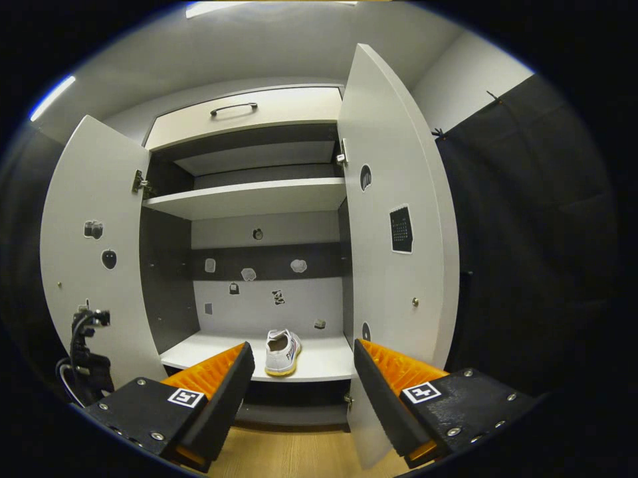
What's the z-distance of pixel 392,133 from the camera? Around 17.1cm
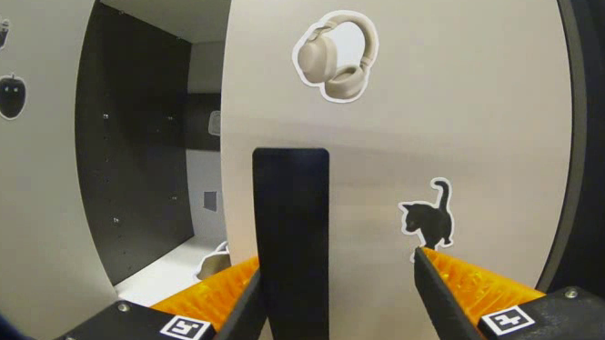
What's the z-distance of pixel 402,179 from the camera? Around 16.0cm
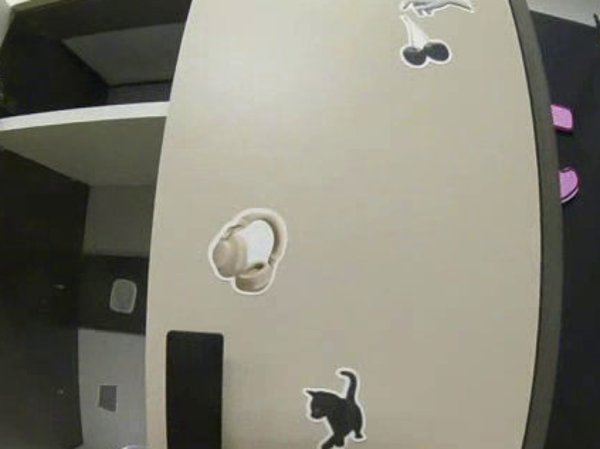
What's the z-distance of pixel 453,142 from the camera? Around 27.7cm
